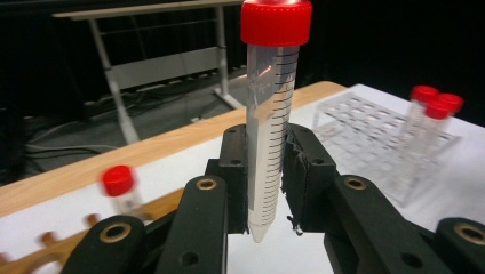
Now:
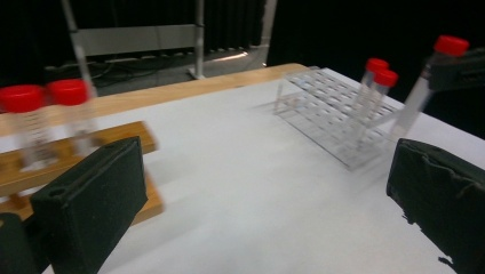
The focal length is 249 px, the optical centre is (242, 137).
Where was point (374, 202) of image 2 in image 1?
hidden
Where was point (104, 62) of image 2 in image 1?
[136, 91]
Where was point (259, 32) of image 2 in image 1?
hidden
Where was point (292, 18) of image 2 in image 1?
[313, 29]
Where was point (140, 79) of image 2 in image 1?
[169, 104]
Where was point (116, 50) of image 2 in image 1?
[145, 81]
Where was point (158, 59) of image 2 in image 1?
[184, 83]
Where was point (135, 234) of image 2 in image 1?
out of view
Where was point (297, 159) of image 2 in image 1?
hidden
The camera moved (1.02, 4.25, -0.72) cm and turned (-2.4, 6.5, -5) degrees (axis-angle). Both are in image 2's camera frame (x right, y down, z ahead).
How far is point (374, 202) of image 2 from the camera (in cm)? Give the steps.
Same point in image 1: hidden, so can't triangulate
Depth by eye ~ 28.3 cm
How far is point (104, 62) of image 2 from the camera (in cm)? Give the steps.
Same point in image 1: (136, 91)
Lens distortion: small
Corrected for the turn = (136, 91) rotated by (2.4, -6.5, 5) degrees = (105, 66)
Disparity in y = 66 - 62 = 4 px, too small to triangulate
Depth by eye ~ 191.5 cm
